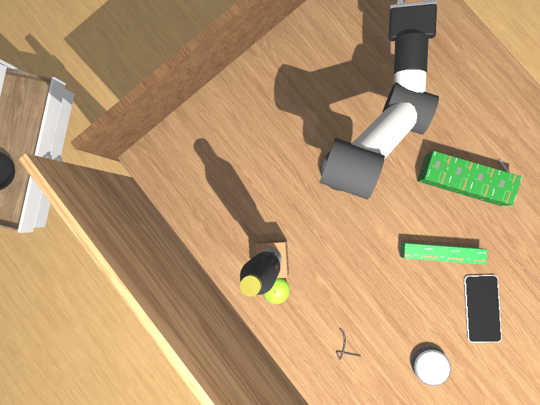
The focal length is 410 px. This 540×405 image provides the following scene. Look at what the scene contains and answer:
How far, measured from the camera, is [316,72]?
3.472ft

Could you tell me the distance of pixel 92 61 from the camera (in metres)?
2.00

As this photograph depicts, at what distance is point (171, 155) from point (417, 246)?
2.167ft

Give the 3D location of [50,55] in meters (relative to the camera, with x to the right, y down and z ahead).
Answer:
(-1.076, -0.719, 2.017)

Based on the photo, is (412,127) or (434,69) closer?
(412,127)

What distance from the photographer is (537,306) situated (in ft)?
3.26

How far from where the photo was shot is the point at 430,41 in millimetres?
1036

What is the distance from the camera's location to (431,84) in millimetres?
1032

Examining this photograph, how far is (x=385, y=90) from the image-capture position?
1.04 metres

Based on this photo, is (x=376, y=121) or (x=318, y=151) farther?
(x=318, y=151)

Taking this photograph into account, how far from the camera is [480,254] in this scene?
965 millimetres

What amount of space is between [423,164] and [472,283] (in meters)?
0.31

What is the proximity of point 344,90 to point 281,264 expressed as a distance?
468 mm

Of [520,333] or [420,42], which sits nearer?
[420,42]

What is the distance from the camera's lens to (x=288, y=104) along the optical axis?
1.06 m

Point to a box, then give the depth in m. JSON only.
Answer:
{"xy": [443, 253], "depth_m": 0.972}

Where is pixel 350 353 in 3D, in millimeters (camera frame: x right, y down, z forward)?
(201, 376, 1025)

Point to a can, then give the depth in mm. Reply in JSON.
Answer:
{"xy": [430, 366], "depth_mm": 976}

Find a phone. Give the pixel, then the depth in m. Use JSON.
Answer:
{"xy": [482, 308], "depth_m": 0.996}

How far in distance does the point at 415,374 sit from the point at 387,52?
79.7 centimetres
